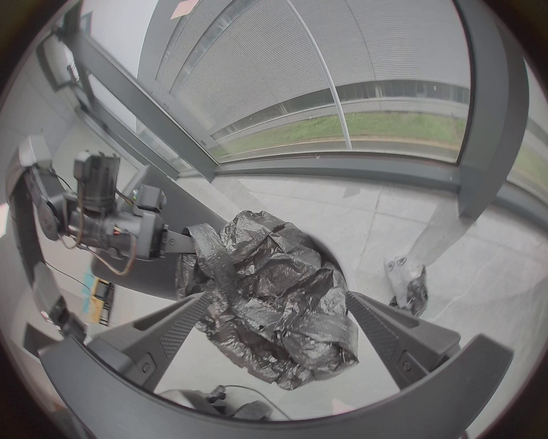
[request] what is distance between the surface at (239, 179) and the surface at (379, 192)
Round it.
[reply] 76 centimetres.
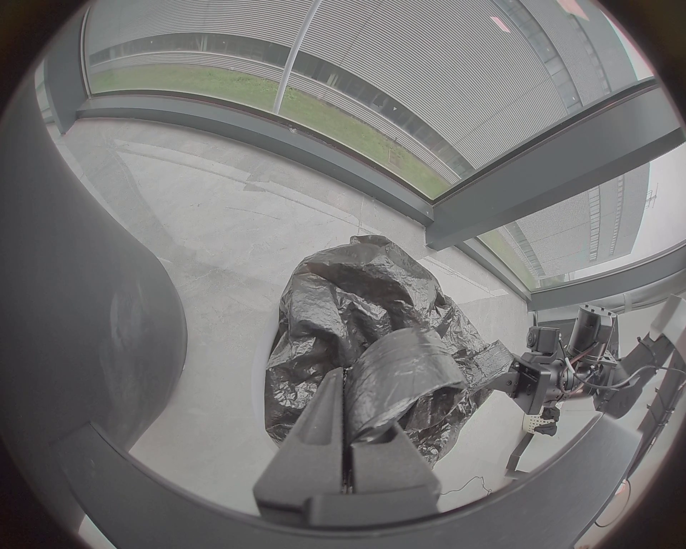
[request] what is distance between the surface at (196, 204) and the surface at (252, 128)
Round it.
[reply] 23 centimetres.
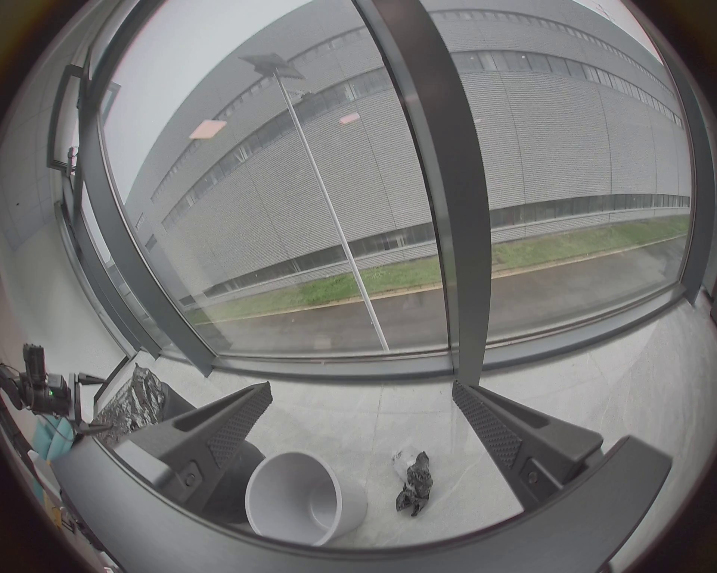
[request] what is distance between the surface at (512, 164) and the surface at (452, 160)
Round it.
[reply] 27 centimetres.
